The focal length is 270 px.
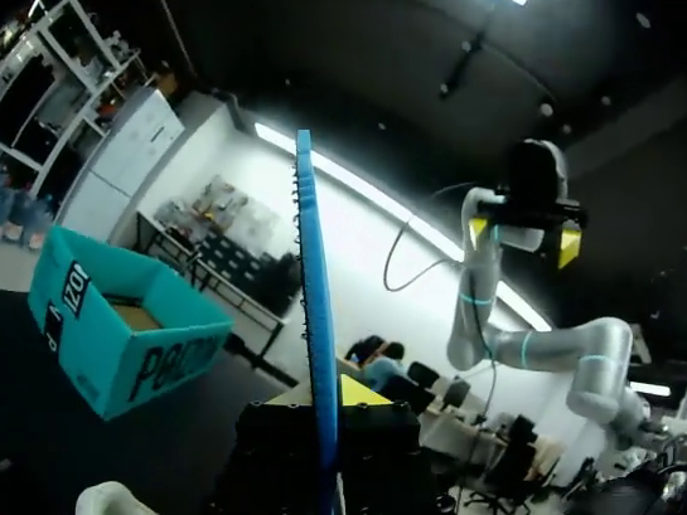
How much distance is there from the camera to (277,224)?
3.256 m

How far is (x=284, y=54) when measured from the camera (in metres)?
2.552

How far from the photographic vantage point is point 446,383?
9.818 ft

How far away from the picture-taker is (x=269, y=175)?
342.4 cm

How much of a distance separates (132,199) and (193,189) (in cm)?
93.9

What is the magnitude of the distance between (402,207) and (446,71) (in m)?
1.576

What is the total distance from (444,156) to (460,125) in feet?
1.985

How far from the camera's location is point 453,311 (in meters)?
3.274

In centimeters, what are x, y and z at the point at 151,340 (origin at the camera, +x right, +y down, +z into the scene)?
(-24.7, 10.3, 26.7)

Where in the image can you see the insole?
(311, 348)

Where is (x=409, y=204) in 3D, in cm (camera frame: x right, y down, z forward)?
(73.8, -60.1, 290.3)

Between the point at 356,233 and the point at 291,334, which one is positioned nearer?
the point at 291,334

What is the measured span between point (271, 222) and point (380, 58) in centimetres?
230.9

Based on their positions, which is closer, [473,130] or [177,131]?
[473,130]

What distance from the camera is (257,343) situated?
2937 millimetres

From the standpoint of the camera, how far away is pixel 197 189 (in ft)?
10.814

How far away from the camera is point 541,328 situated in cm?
298.0
